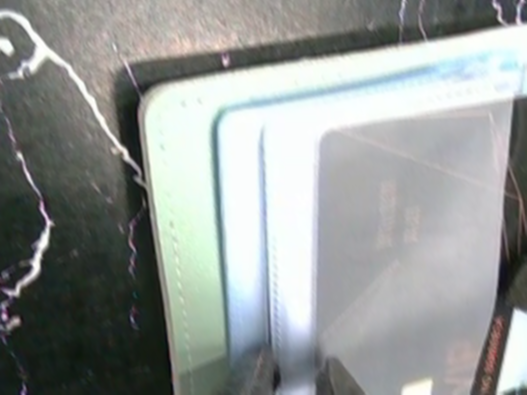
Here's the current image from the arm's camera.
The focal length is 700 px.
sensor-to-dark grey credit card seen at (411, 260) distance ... 5.8 inches
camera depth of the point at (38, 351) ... 5.1 inches
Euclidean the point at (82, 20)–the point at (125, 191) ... 1.2 inches
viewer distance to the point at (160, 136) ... 4.7 inches
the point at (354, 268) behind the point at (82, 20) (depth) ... 1.1 inches
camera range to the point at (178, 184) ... 4.9 inches
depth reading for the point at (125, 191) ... 5.0 inches
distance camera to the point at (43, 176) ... 4.7 inches
